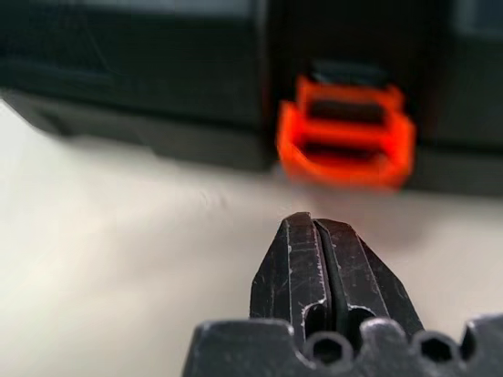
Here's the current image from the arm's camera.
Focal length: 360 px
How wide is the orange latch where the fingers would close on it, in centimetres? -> 3.2 cm
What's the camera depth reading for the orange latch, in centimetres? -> 8.7 cm
